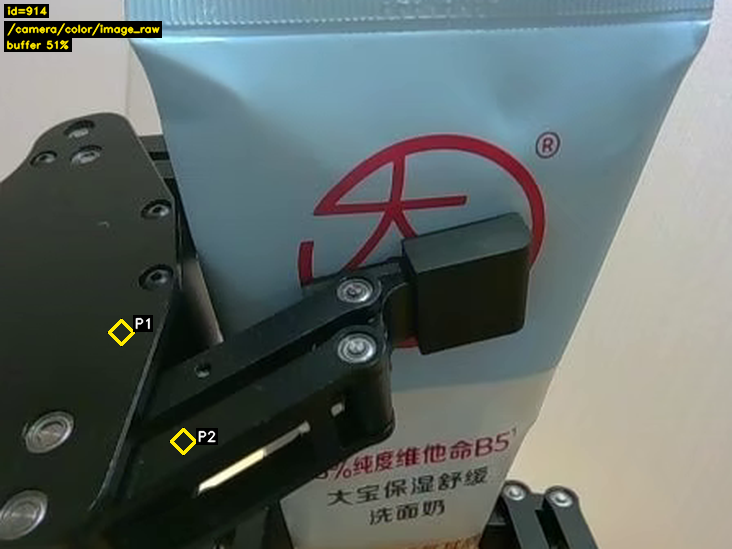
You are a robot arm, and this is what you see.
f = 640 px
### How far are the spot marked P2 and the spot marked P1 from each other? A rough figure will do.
Estimated: 17 millimetres.

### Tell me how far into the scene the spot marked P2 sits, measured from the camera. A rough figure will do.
85 millimetres or so.

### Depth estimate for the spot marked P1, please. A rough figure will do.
I'd say 84 millimetres.

